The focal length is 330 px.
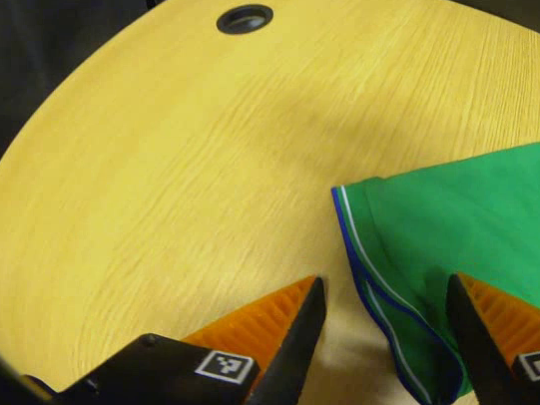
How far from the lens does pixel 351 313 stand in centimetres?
14.3

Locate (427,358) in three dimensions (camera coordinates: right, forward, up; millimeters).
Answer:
(63, 120, -86)

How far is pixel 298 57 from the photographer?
0.214 metres

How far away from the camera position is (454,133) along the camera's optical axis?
0.163m

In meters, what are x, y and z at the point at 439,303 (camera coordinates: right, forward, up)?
(0.075, 0.131, -0.059)

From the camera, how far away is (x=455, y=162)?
0.504 feet

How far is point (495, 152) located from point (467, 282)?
0.094 m

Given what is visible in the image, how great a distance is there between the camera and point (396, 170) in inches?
6.39

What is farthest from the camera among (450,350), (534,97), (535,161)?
(534,97)

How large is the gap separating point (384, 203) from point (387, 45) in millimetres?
148

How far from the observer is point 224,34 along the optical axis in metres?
0.243

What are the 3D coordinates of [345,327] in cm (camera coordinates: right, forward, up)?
(3.1, 14.2, -6.9)

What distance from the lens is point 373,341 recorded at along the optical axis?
136 mm

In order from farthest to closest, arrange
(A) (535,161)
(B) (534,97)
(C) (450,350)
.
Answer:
(B) (534,97) > (A) (535,161) > (C) (450,350)

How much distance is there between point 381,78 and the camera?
0.191 metres

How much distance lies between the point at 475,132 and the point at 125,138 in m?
0.238

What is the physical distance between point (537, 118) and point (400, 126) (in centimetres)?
10.4

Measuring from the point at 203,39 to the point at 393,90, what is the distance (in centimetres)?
17.5

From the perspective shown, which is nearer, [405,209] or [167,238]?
[405,209]

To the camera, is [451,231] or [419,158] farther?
[419,158]

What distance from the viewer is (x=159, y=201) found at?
0.185 meters

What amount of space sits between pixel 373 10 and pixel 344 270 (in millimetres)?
248
